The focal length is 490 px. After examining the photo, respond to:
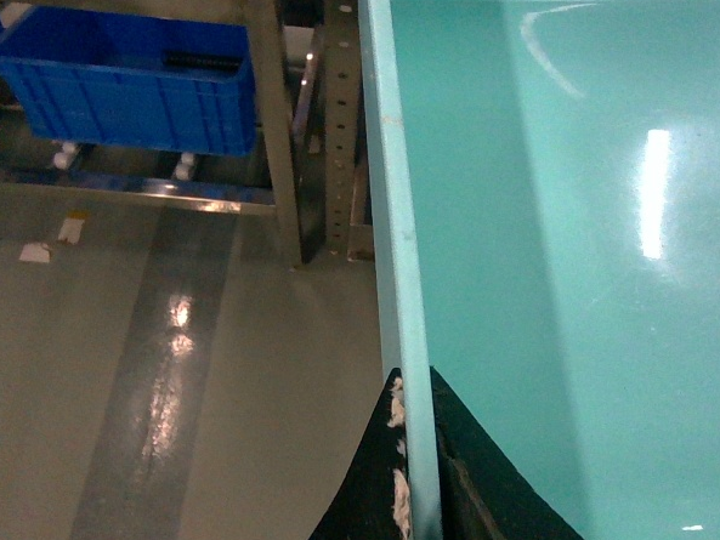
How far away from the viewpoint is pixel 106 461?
35.04 inches

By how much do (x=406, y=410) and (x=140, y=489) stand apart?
0.96 m

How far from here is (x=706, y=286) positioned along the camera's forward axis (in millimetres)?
180

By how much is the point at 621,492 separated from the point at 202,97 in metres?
0.82

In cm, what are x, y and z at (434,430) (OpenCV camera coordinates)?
(1.1, 2.5, 7.5)

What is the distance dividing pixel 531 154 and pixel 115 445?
3.120 ft

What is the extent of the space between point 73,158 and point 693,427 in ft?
4.10

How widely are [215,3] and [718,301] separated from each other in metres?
0.56

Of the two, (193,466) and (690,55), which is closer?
(690,55)

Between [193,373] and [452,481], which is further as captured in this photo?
[193,373]

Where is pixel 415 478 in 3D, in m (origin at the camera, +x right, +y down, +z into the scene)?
(0.008, 0.031, 0.072)

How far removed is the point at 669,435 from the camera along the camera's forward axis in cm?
16.5

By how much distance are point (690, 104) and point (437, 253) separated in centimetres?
12.5

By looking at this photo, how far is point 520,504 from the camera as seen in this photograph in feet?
0.21

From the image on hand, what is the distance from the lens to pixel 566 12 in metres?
0.20

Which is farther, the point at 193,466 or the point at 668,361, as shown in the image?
the point at 193,466

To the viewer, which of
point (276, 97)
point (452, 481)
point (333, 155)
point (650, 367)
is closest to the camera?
point (452, 481)

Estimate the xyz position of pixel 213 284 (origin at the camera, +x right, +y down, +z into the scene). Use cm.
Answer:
(-32.0, 3.2, 108.0)

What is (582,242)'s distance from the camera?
18.1 cm

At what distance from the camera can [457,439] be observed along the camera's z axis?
0.07 meters

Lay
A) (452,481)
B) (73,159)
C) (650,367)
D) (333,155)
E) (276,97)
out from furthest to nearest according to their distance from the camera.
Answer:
1. (73,159)
2. (333,155)
3. (276,97)
4. (650,367)
5. (452,481)

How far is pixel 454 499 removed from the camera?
70mm

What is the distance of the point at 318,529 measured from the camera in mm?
61
